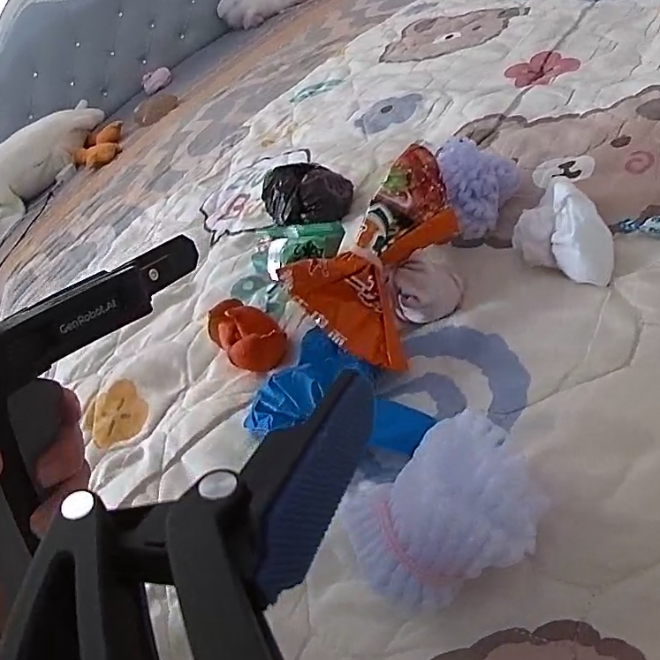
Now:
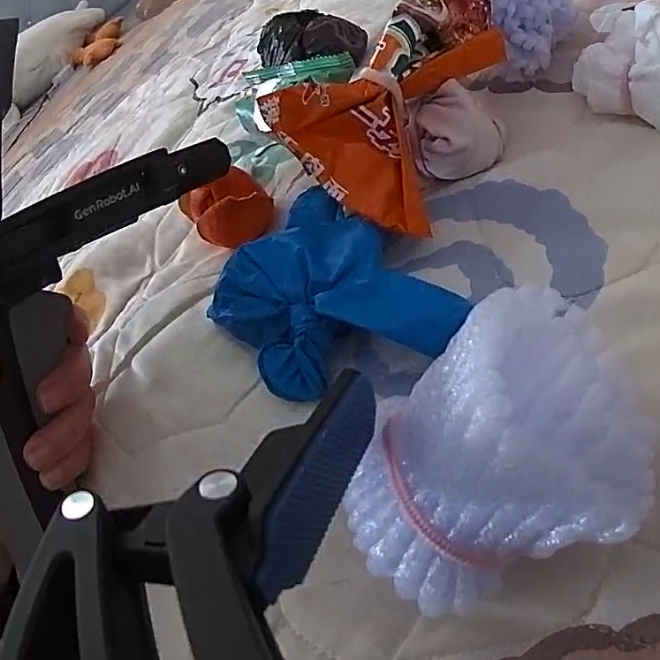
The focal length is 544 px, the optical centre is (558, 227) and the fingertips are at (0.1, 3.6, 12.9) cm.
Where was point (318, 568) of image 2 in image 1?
[318, 572]
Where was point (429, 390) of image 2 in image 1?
[406, 477]
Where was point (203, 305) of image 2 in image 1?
[238, 417]
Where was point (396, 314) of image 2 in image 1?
[384, 429]
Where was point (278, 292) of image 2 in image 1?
[300, 413]
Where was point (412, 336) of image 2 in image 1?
[395, 443]
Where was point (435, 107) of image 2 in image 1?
[407, 271]
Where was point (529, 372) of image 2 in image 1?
[460, 466]
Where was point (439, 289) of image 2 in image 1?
[414, 410]
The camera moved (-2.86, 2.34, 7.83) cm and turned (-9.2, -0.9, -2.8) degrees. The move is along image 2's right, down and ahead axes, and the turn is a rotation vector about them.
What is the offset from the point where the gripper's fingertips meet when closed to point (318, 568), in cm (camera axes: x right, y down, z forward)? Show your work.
Match in image 1: (318, 572)
Lens distortion: too large to triangulate
Depth by eye: about 12.2 cm
Right of the camera: about -6.9 cm
Down from the camera: about 9.8 cm
Offset = (right, down, depth) - fingertips = (-6.9, 9.8, 12.2) - (0.1, 3.6, 12.9) = (-7.0, 6.2, -0.7) cm
Would closing now pinch that exact spot? no
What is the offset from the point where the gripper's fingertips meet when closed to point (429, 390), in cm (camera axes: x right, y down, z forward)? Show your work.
Match in image 1: (406, 477)
Lens distortion: too large to triangulate
Depth by eye: about 11.0 cm
Right of the camera: about -2.7 cm
Down from the camera: about 3.5 cm
Offset = (right, down, depth) - fingertips = (-2.7, 3.5, 11.0) - (0.1, 3.6, 12.9) = (-2.8, -0.1, -1.9) cm
Would closing now pinch that exact spot? maybe
